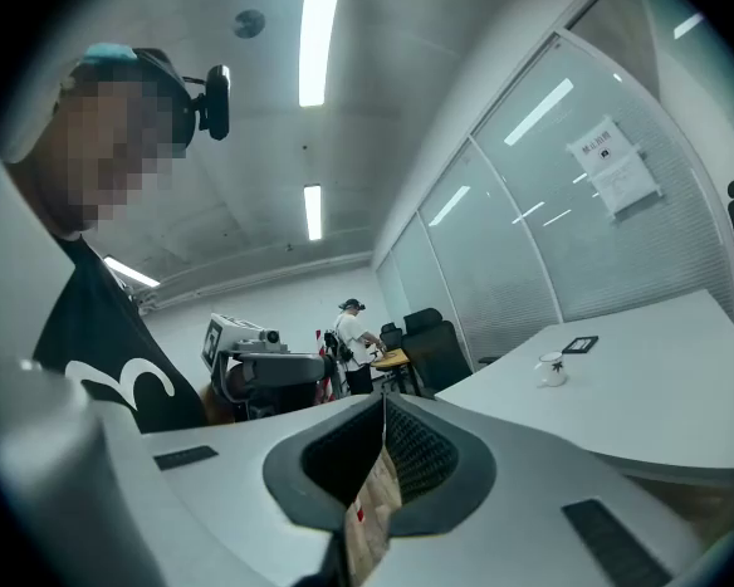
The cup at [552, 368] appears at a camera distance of 15.6 inches.
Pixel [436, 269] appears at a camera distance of 85.6 inches.
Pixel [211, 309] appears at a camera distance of 142.7 inches.
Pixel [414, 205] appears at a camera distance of 88.9 inches.
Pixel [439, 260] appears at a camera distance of 82.9 inches.
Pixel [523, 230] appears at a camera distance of 42.2 inches.
